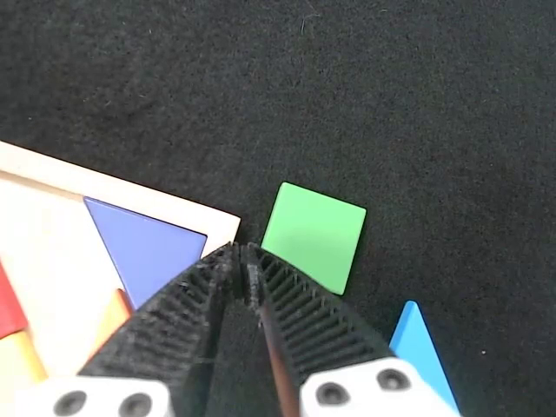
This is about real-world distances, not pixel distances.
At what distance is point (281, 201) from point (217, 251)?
39 millimetres

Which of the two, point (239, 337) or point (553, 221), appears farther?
point (553, 221)

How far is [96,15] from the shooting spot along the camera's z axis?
0.543 ft

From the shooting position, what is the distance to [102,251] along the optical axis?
0.495 ft

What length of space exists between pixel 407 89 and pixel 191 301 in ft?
0.438

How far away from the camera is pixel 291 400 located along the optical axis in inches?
3.18

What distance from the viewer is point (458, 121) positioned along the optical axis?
176 millimetres

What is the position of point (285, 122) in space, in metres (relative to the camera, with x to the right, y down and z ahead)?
(0.005, -0.034, 0.168)

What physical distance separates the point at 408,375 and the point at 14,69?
0.579 feet

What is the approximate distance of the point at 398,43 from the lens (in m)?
0.179

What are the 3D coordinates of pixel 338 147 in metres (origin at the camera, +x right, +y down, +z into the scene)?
(0.028, -0.024, 0.168)

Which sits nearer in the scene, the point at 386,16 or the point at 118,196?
the point at 118,196

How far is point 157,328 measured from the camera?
91 mm

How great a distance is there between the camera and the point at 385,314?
0.160 metres

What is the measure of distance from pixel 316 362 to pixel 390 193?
101 millimetres

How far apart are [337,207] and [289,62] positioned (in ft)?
0.221

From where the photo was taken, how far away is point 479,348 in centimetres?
16.2

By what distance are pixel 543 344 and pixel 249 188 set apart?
5.48 inches

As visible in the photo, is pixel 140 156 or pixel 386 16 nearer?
pixel 140 156

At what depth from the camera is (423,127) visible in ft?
0.571

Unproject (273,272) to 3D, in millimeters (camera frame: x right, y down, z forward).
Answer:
(0, 21, 120)
